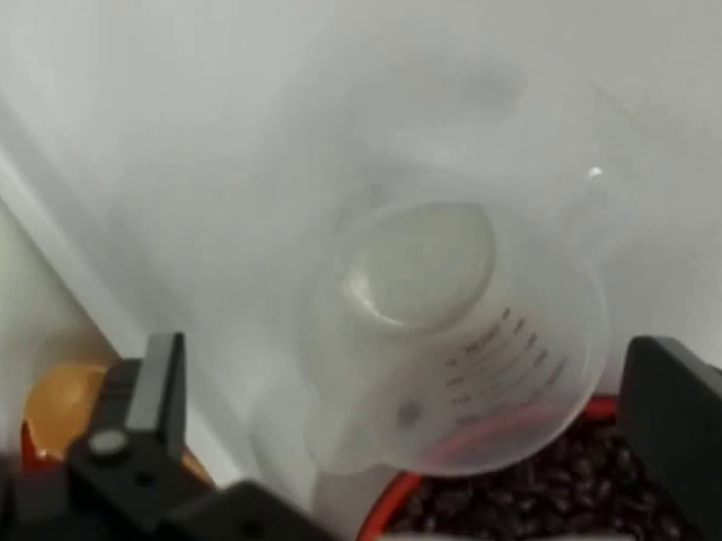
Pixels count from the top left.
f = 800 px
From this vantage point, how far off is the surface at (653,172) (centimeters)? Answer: about 30.3 centimeters
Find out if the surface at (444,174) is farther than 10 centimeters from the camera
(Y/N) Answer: Y
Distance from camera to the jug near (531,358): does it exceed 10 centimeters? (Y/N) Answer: Y
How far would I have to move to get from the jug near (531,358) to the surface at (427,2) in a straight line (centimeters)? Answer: about 13.2 centimeters
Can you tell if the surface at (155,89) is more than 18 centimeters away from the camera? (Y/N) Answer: Y
